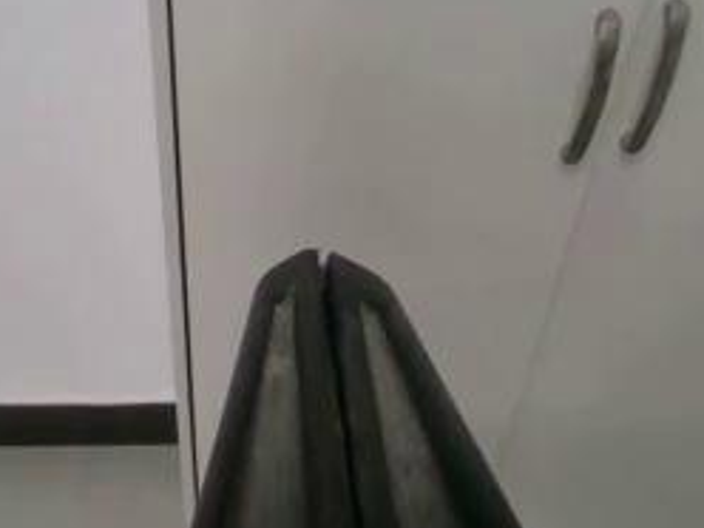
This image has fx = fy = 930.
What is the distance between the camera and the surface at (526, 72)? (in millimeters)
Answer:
Roughly 506 mm.
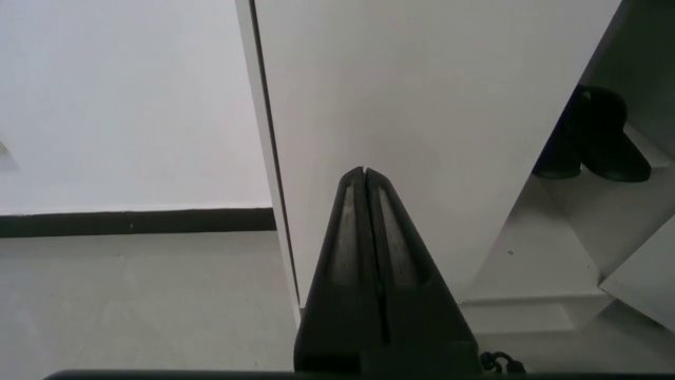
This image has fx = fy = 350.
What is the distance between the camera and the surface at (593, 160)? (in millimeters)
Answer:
Roughly 400 mm.
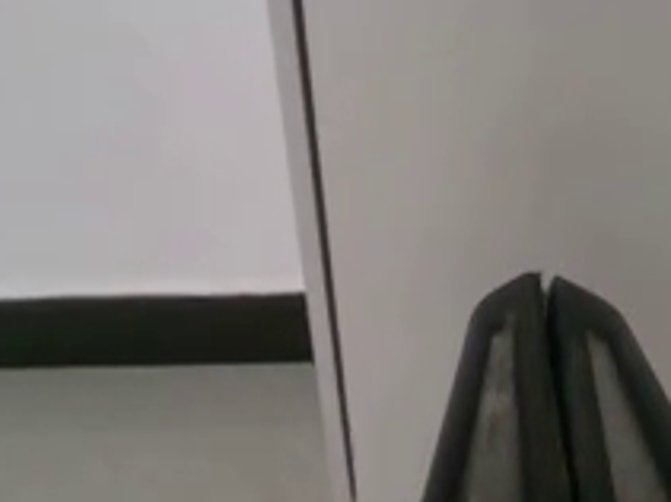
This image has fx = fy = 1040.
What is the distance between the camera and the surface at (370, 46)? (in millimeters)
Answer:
Roughly 377 mm.
